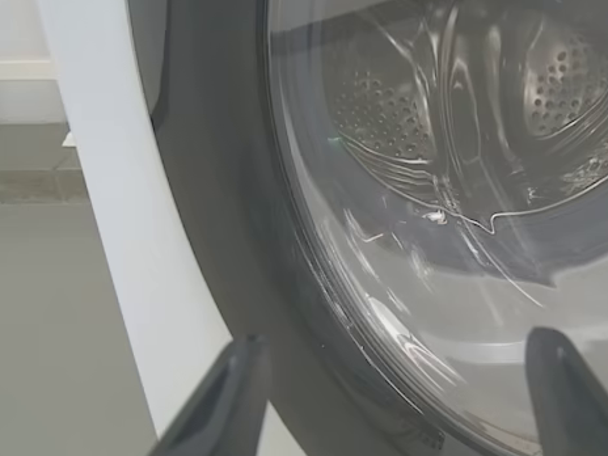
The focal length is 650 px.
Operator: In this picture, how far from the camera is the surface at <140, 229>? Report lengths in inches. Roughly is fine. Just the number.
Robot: 19
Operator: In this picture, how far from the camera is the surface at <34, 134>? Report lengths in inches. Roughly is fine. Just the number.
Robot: 55
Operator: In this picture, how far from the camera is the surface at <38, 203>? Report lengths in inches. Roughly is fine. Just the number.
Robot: 52
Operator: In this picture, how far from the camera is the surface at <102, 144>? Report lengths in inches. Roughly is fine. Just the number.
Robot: 18
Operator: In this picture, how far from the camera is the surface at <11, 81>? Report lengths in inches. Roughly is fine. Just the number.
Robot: 53
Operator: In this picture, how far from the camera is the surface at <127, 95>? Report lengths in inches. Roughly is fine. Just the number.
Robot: 17
